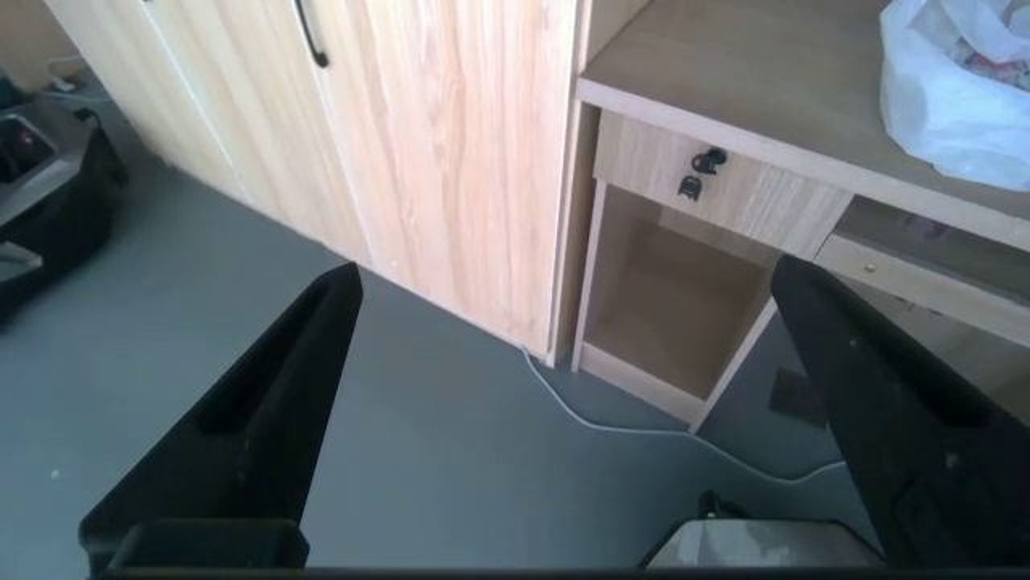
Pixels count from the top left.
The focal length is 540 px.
The bag at (956, 113) should sit in the middle of the final image. Adding canvas is not allowed, only trimming: which side, left or right?
(A) left (B) right
Answer: A
To centre the locked drawer at (742, 194) in the frame, would a left or right pan of the camera help?
(A) right (B) left
Answer: A
Which way does the bag at (956, 113) travel if it's shoved outward, away from the photo's middle, left or right?
(A) left (B) right
Answer: B
